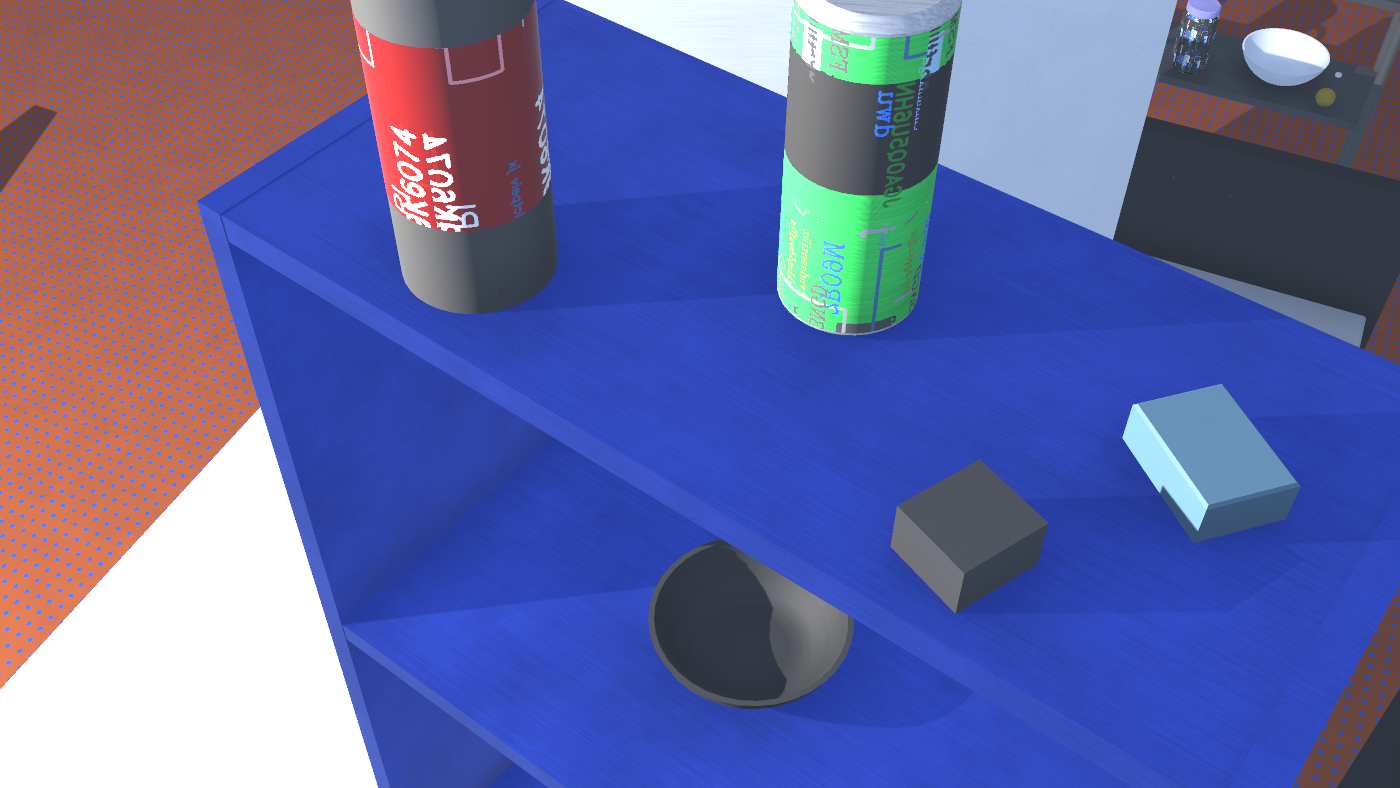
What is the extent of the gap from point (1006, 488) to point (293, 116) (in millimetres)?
2716

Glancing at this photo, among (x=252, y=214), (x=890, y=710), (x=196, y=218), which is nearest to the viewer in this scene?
(x=252, y=214)

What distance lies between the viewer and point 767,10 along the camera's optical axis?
34.67 inches

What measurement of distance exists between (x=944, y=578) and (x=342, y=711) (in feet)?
2.457

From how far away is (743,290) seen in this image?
0.559 metres

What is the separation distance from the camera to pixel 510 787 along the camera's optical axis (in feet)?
3.405

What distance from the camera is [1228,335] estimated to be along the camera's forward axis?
0.543 metres

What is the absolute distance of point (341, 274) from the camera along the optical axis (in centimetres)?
56.4

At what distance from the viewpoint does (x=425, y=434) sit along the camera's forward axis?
77.6 cm

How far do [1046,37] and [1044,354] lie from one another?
1.557 ft

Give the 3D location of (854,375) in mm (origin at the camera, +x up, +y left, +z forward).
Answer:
(7, -55, 528)

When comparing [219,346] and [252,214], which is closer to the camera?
[252,214]

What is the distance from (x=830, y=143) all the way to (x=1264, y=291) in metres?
1.065

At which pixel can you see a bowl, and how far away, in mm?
(744, 630), 786 mm

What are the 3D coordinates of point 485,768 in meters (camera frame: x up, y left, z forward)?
(-0.259, 0.148, 1.019)

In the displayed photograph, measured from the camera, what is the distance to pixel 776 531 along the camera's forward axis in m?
0.479

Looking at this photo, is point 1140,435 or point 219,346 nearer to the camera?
point 1140,435

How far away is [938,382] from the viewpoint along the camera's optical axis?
526 millimetres
